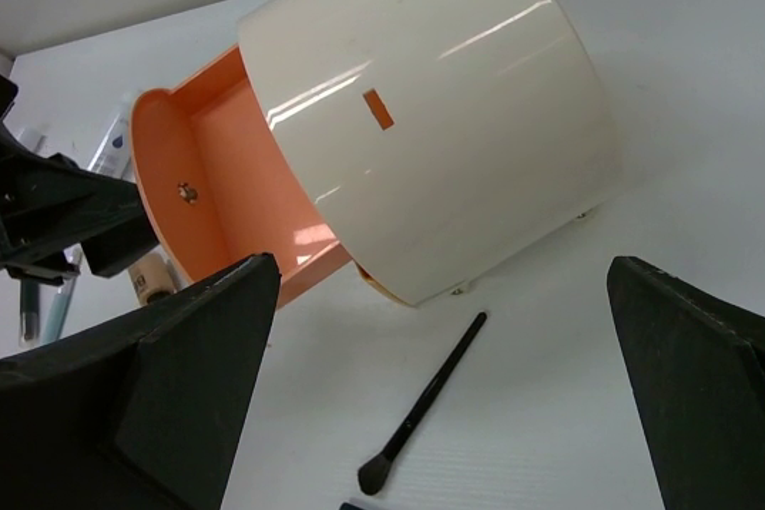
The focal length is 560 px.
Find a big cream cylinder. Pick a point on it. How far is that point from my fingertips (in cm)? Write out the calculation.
Where the fingertips would meet: at (439, 267), depth ≈ 14.9 cm
Big cream cylinder: at (426, 84), depth ≈ 29.2 cm
Ahead = object depth - fingertip depth = 29.2 - 14.9 = 14.3 cm
Right of the fingertips ≈ -0.7 cm
Down from the fingertips ≈ -7.5 cm
Distance = sqrt(ahead^2 + right^2 + down^2) = sqrt(14.3^2 + (-0.7)^2 + (-7.5)^2) = 16.2 cm
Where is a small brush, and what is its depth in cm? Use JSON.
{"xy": [373, 475], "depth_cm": 44.9}
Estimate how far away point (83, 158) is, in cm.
73.6
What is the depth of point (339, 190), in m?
0.30
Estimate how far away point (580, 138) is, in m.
0.31
